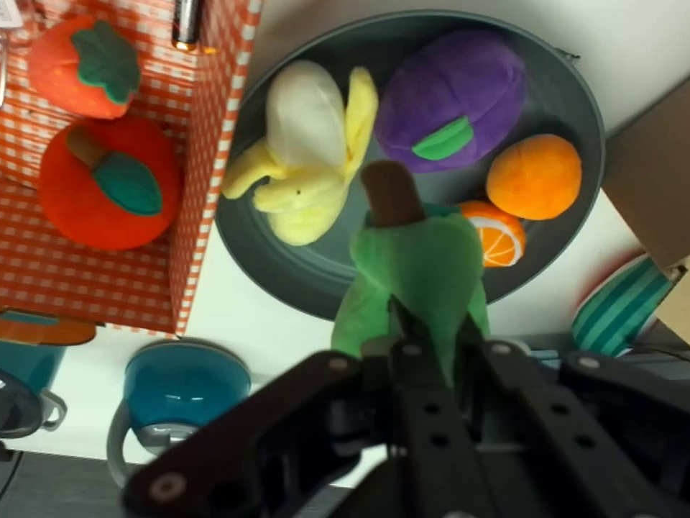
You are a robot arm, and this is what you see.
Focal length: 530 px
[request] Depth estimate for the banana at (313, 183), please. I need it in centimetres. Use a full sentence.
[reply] The banana at (313, 183) lies at roughly 27.1 centimetres from the camera.
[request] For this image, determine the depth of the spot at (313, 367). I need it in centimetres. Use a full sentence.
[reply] In camera coordinates, the spot at (313, 367) has a depth of 11.9 centimetres.
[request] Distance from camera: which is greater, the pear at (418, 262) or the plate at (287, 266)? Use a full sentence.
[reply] Of the pear at (418, 262) and the plate at (287, 266), the camera is farther from the plate.
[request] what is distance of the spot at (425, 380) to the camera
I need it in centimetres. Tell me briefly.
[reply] The spot at (425, 380) sits 11.0 centimetres from the camera.
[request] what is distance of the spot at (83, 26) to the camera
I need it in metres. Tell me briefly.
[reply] The spot at (83, 26) sits 0.262 metres from the camera.
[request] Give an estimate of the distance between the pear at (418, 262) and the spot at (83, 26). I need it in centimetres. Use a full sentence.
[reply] In the real scene, the pear at (418, 262) and the spot at (83, 26) are separated by 21.9 centimetres, point to point.
